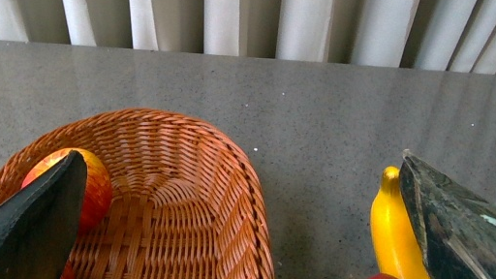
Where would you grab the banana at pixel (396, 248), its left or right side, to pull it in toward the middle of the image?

Left

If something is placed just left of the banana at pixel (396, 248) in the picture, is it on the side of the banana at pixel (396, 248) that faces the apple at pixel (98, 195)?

Yes

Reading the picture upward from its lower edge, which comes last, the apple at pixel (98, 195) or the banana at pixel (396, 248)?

The apple

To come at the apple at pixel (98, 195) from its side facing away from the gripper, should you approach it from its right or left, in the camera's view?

Left

